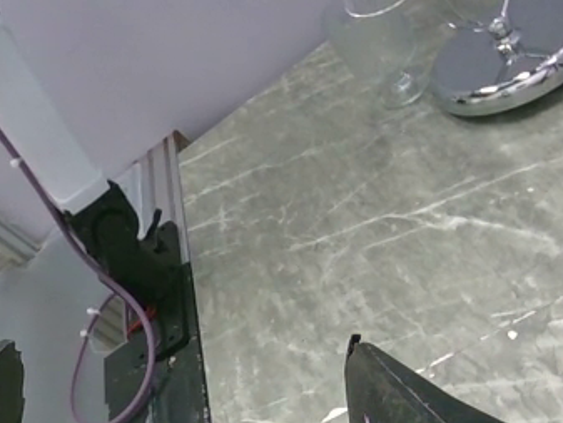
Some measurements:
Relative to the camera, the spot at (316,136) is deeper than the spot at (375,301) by 0.200 meters.
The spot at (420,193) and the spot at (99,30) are 0.482 meters apart.
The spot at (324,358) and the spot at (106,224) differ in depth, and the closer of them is the spot at (324,358).
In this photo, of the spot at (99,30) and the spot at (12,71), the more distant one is the spot at (99,30).
